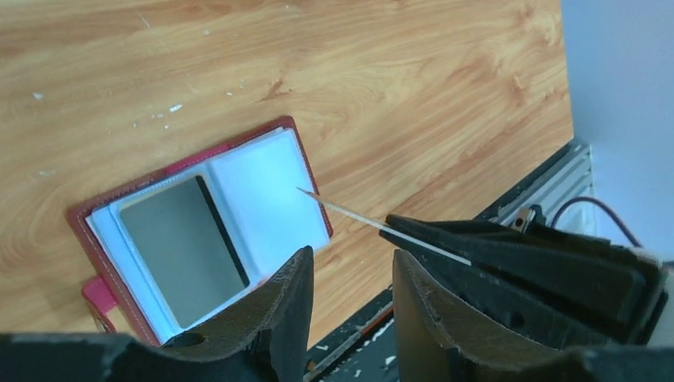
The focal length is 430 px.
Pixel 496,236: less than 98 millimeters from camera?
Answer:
nope
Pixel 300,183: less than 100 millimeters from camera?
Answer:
nope
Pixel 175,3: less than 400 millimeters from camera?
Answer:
yep
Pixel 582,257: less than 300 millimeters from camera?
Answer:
yep
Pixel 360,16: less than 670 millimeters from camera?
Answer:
yep
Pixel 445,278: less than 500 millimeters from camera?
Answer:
yep
